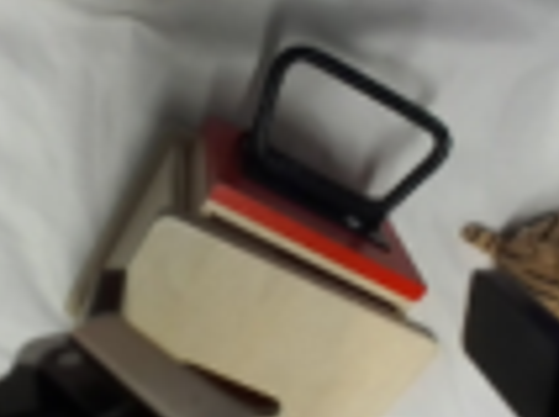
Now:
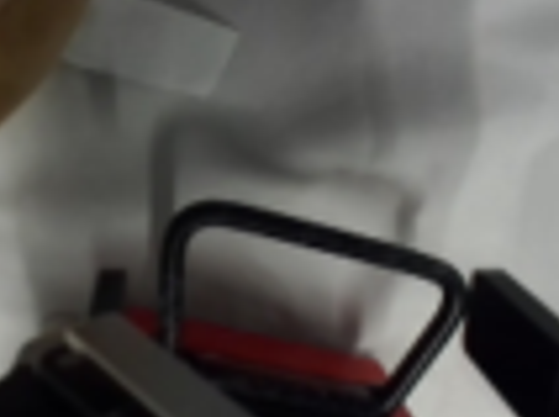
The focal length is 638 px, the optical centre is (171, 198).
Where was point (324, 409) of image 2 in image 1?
[342, 197]
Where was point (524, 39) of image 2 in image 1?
out of view
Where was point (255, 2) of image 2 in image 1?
out of view
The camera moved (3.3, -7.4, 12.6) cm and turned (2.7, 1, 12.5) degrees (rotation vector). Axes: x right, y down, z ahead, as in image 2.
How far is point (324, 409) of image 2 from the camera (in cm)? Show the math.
In image 1: (342, 197)
Lens distortion: small
With the camera's turn undone = (342, 197) rotated by (-2.7, -1, -12.5) degrees = (329, 191)
Parallax in y = 191 − 409 = -218 px
Pixels from centre = 191 − 198 = -7 px
Depth = (focal length × move down − pixels from centre × move ahead) ÷ parallax = (638 × (-7.4) − (-7) × 12.6) ÷ (-218) = (-4721.2 − (-88.2)) ÷ (-218) = -4633 ÷ (-218) = 21.3 cm
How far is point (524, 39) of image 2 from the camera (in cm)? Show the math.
In image 1: out of view, so can't triangulate
Estimated depth ≈ 22.1 cm
